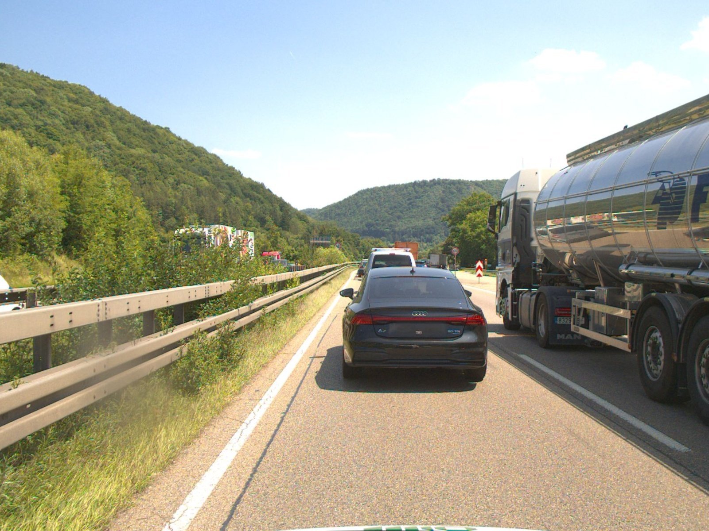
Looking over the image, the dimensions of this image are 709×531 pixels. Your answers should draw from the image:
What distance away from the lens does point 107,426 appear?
5283 mm

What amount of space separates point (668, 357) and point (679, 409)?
698 mm

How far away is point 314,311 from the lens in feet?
66.0

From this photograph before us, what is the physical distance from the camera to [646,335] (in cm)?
833

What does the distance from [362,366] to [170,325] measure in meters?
2.47

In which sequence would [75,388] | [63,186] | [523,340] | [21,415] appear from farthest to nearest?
[63,186] → [523,340] → [75,388] → [21,415]

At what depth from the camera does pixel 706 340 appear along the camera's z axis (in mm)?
6983

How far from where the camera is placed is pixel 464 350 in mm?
8260

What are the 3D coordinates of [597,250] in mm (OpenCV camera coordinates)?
(3785, -217, 10982)

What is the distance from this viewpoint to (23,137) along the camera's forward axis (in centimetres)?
5831

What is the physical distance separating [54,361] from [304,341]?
7.83m

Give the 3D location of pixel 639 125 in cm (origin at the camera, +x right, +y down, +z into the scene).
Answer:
(431, -201, 1065)

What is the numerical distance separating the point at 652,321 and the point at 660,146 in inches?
81.4

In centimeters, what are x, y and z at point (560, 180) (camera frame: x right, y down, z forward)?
(371, -146, 1274)

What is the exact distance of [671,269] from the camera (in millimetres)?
8022

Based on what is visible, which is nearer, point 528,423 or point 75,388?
point 75,388

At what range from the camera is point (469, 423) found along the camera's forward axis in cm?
654

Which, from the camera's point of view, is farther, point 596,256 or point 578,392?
point 596,256

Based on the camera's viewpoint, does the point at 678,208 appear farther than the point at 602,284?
No

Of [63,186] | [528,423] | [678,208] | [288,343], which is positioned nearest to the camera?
[528,423]

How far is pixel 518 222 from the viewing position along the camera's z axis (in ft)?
51.0

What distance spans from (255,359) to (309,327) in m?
6.05

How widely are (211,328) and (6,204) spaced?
4975cm
